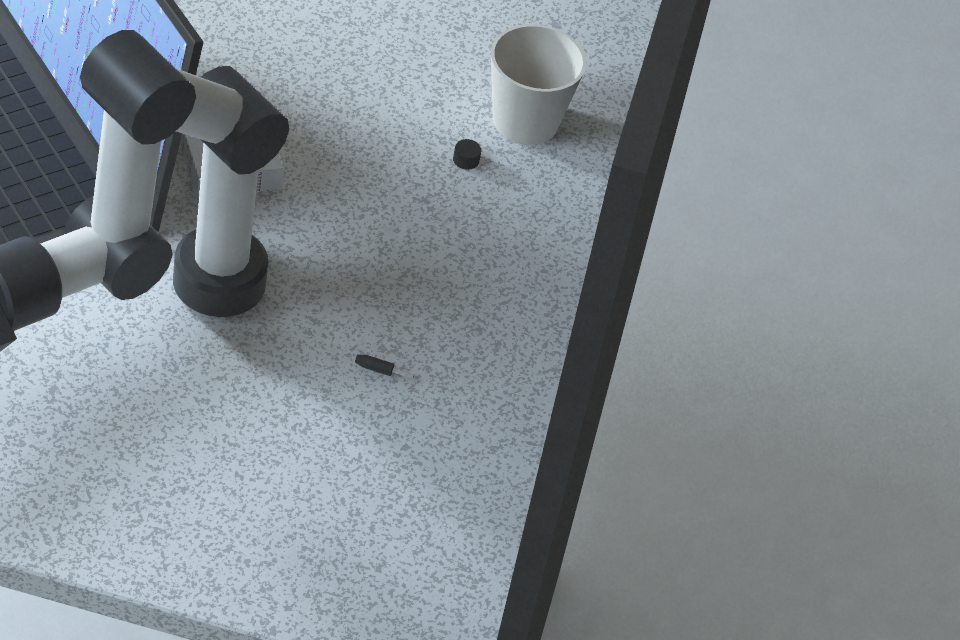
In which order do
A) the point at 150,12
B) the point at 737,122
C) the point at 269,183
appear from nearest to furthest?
the point at 150,12, the point at 269,183, the point at 737,122

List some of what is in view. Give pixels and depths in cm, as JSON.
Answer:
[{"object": "cap", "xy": [467, 154], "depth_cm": 230.5}]

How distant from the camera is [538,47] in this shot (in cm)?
234.2

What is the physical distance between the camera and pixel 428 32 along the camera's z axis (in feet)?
7.93

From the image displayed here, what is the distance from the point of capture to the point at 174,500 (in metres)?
2.05

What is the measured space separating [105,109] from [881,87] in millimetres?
2079

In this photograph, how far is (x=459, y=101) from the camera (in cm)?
236.6

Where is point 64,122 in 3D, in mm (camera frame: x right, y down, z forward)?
(-344, -164, 2270)

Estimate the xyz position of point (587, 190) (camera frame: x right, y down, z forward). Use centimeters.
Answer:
(9.1, -10.9, 231.6)

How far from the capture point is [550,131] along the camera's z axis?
2337 millimetres

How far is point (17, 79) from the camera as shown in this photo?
2294 mm

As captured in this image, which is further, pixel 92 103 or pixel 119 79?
pixel 92 103

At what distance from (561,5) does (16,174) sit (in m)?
0.54

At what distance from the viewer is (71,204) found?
87.04 inches

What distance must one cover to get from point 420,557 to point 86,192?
431 millimetres

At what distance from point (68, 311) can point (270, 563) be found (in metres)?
0.28

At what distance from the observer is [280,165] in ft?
7.39

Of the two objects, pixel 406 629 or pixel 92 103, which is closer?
pixel 406 629
